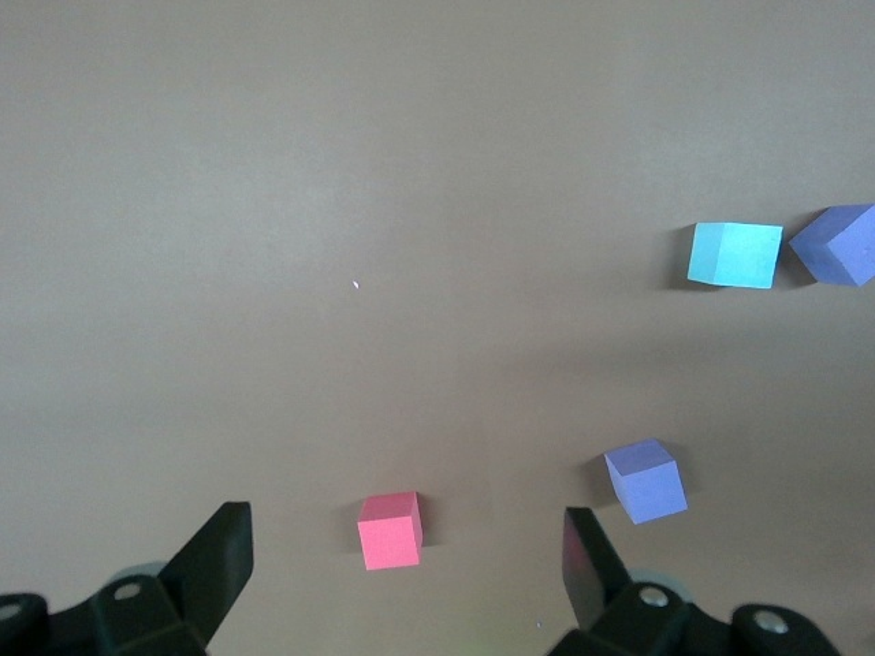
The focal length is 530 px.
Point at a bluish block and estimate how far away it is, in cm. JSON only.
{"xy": [645, 477], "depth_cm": 55.8}
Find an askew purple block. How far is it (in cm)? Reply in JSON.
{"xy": [837, 245], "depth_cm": 51.5}
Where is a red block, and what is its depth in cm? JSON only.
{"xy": [390, 526], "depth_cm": 57.6}
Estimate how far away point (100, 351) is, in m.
0.604
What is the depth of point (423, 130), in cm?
55.6
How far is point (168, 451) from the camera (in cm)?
62.5
